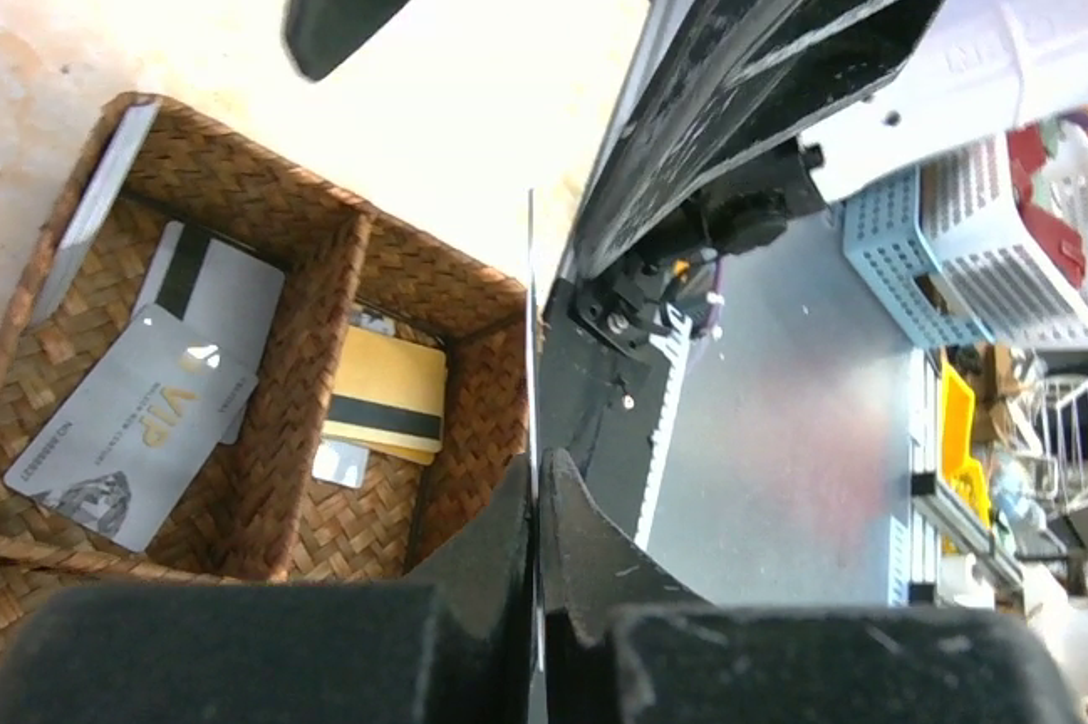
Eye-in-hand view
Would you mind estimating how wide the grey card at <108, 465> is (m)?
Best guess: 0.054m.
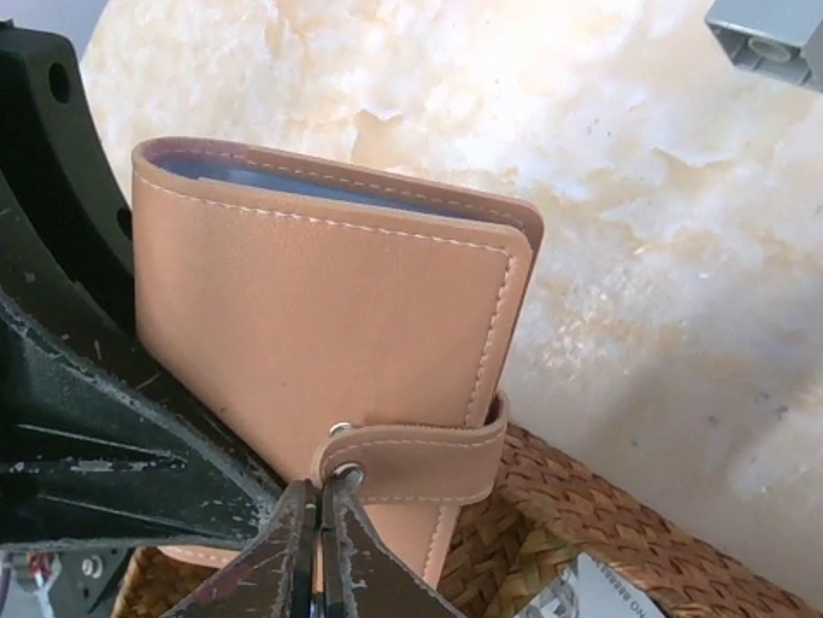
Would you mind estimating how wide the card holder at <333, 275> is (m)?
Best guess: 0.073m.
